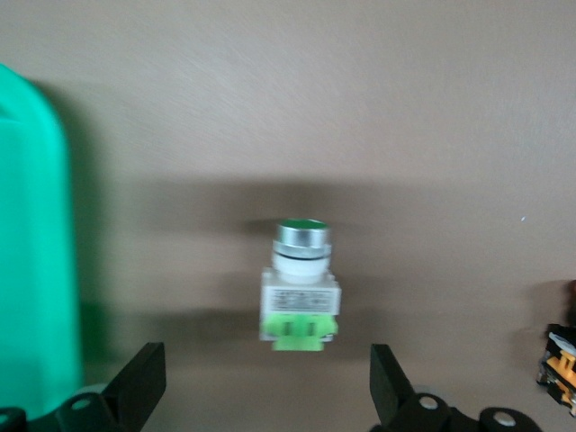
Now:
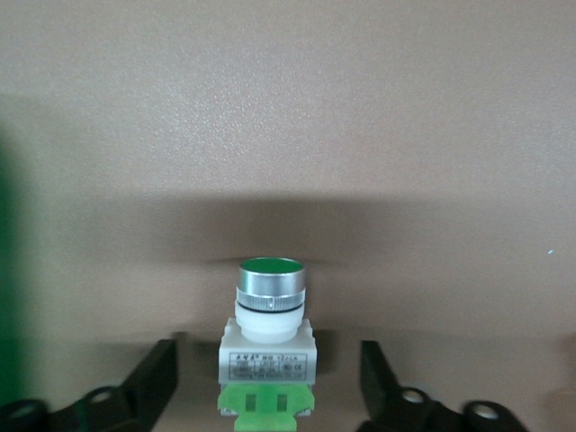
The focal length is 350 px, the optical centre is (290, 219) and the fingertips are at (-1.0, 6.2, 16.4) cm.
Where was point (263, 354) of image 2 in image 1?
[297, 291]
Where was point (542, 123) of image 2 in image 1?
[521, 113]
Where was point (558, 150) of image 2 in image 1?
[533, 136]
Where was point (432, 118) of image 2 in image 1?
[433, 107]
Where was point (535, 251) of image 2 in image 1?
[511, 218]
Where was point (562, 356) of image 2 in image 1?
[527, 302]
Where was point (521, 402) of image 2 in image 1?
[493, 339]
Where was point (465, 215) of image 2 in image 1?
[457, 188]
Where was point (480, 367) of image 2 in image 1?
[462, 312]
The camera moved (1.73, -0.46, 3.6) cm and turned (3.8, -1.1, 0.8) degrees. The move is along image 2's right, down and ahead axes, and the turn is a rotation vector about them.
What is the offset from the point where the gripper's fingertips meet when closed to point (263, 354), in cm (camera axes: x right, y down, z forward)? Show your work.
In image 1: (297, 291)
Lens distortion: small
Without the rotation = (297, 291) rotated by (-3.8, 1.1, -0.8) degrees = (305, 315)
Parallax in x = 305 - 263 = 42 px
Pixels from centre = 305 - 290 = 15 px
Depth = (focal length × move right - pixels from centre × move ahead) / parallax = (350 × 1.73 - 15 × 3.6) / 42 = (605.5 - 54) / 42 = 551.5 / 42 = 13.1 cm
Right of the camera = (x - centre x) × depth / focal length = (263 - 290) × 13.1 / 350 = -1.0 cm
Down from the camera = (y - centre y) × depth / focal length = (354 - 219) × 13.1 / 350 = 5.1 cm
From the fingertips = (right, down, depth) - fingertips = (-1.0, 5.1, 13.1) - (-1.0, 6.2, 16.4) = (0.0, -1.1, -3.3) cm
Would closing now pinch that exact spot? maybe
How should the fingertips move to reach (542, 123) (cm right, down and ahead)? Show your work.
In image 1: (521, 113)
Lens distortion: small, but the parallax is too slight for a reliable depth
Estimated depth ≈ 15.3 cm
Right of the camera = (x - centre x) × depth / focal length = (542 - 290) × 15.3 / 350 = 11.0 cm
Down from the camera = (y - centre y) × depth / focal length = (123 - 219) × 15.3 / 350 = -4.2 cm
From the fingertips = (right, down, depth) - fingertips = (11.0, -4.2, 15.3) - (-1.0, 6.2, 16.4) = (12.0, -10.4, -1.1) cm
Would closing now pinch that exact spot? no
